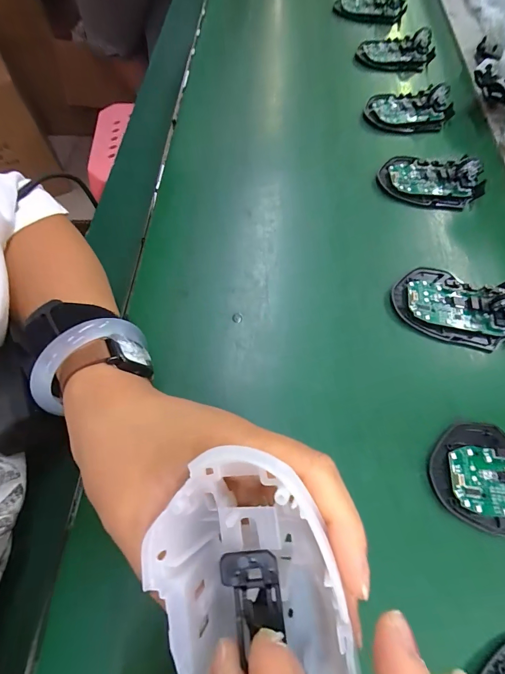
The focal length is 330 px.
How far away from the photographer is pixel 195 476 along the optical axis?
117mm

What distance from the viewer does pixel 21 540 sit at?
208 millimetres

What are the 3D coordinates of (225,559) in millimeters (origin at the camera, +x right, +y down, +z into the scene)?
(-10, 79, 116)

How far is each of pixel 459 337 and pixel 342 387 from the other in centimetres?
11.8

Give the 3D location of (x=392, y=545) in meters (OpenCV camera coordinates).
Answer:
(0.096, 0.142, 0.222)

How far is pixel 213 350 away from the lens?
270 millimetres

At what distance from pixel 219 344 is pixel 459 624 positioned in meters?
0.241

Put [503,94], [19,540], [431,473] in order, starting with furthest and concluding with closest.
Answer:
[503,94] → [431,473] → [19,540]

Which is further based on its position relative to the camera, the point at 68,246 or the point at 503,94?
the point at 503,94

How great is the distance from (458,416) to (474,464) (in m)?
0.038

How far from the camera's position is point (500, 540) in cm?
22.2

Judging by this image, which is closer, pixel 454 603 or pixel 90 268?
pixel 454 603

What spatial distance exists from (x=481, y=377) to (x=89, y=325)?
1.010 feet

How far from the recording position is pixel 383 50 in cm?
45.2

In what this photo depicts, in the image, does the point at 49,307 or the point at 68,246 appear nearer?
the point at 49,307

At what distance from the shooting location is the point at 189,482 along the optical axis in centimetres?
11.7

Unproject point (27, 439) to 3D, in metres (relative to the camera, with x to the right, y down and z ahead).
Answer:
(-0.145, 0.066, 0.210)

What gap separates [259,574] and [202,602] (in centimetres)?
3.2

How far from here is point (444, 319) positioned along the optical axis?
0.285 m

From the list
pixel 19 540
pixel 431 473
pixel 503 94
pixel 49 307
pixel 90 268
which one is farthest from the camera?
pixel 503 94

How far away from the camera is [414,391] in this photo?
269 millimetres

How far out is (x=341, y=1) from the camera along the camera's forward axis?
1.631 ft

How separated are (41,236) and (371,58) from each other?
1.617ft
